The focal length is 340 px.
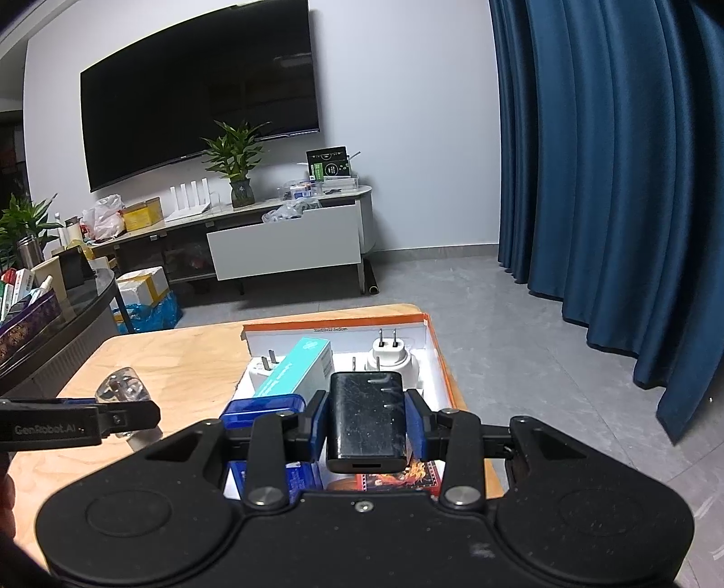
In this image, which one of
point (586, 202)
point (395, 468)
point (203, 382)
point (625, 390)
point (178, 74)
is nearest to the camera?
point (395, 468)

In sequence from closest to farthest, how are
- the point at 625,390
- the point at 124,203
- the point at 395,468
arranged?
the point at 395,468 < the point at 625,390 < the point at 124,203

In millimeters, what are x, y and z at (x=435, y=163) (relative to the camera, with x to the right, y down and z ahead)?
(352, -764, 1507)

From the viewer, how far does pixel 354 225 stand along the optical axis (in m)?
1.219

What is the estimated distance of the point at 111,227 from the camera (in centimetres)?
124.5

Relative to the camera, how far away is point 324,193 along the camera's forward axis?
1314mm

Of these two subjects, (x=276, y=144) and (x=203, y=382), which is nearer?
(x=203, y=382)

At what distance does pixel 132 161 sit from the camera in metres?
1.341

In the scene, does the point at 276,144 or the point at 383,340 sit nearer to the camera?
the point at 383,340

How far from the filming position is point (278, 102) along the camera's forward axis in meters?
1.295

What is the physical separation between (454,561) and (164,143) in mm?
1893

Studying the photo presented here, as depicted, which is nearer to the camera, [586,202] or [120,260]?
[586,202]

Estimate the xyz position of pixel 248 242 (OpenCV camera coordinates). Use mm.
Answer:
(-443, -295, 1217)

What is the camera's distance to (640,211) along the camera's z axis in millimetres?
679

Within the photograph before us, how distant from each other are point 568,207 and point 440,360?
3.683 ft

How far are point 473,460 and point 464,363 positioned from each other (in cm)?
95.1

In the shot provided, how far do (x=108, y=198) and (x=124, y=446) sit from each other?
5.281ft

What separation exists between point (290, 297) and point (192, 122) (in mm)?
1028

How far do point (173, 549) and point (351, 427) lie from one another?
82 mm

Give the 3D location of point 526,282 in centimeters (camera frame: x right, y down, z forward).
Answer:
(74.5, -17.1, 141.7)

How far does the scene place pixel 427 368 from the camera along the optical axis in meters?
0.355

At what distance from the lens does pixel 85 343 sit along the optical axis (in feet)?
1.816

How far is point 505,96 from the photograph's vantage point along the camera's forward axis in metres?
1.175
